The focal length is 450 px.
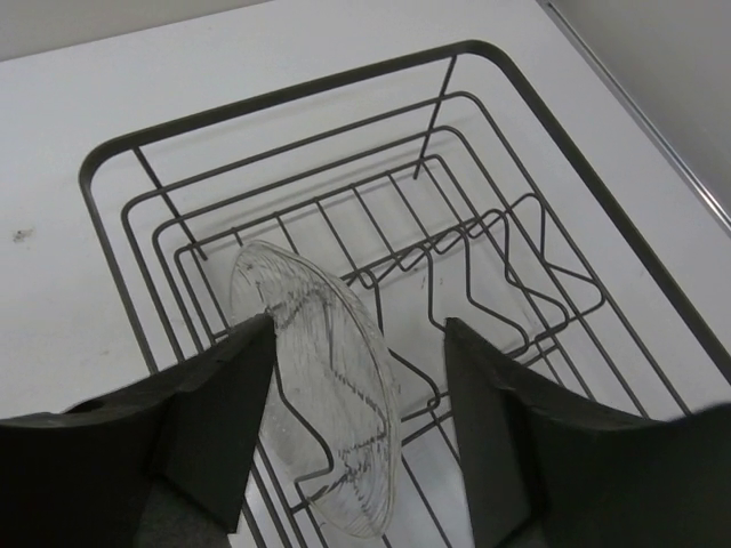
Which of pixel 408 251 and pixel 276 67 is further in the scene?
pixel 276 67

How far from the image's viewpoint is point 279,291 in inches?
8.56

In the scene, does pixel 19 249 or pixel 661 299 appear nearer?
pixel 19 249

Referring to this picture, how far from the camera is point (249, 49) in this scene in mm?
380

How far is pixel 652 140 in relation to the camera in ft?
1.535

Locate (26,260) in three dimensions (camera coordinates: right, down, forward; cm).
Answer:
(-22.4, -0.6, 28.4)

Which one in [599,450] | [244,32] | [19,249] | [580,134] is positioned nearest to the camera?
[599,450]

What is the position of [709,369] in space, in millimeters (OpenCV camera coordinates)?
(269, 79, 356)

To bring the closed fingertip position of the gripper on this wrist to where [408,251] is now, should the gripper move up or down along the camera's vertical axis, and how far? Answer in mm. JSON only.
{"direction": "up", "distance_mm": 33}

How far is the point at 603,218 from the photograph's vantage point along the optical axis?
391 mm

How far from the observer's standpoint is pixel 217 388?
9.3 centimetres

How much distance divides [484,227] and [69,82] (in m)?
0.338

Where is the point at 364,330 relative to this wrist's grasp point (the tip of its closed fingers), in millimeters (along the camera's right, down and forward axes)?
(2, 5, 31)

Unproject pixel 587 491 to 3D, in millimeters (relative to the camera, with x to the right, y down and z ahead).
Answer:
(25, 26, 52)

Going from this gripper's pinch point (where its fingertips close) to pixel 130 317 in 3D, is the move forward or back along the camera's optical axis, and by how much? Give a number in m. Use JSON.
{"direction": "forward", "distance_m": 0.034}

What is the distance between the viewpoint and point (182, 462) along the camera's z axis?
77 millimetres

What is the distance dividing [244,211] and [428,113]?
183mm

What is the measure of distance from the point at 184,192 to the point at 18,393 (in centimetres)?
15.9

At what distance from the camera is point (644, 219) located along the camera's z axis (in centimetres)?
40.0

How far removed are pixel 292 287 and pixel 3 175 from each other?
9.59 inches

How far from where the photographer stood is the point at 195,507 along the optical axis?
0.083m

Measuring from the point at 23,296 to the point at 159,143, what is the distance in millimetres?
137

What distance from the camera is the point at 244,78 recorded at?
36.9 centimetres

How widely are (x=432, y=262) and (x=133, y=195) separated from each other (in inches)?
8.62

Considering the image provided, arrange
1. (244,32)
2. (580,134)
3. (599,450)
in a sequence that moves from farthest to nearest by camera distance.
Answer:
(580,134) → (244,32) → (599,450)

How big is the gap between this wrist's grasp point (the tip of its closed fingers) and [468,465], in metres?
0.060

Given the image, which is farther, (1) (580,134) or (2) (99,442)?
(1) (580,134)
